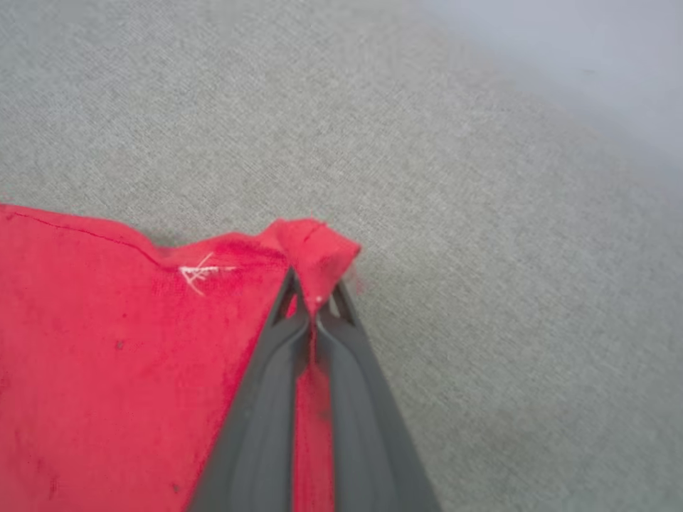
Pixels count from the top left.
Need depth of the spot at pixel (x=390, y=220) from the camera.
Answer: 19.9 cm
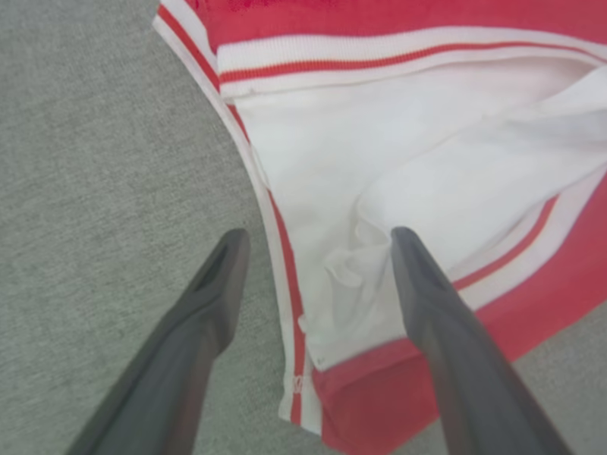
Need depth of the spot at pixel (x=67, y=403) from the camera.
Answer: 13.3 cm
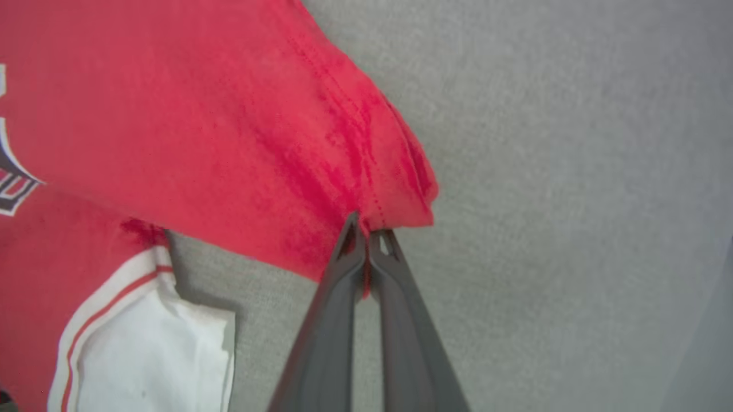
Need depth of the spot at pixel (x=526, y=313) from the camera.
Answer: 16.9 cm
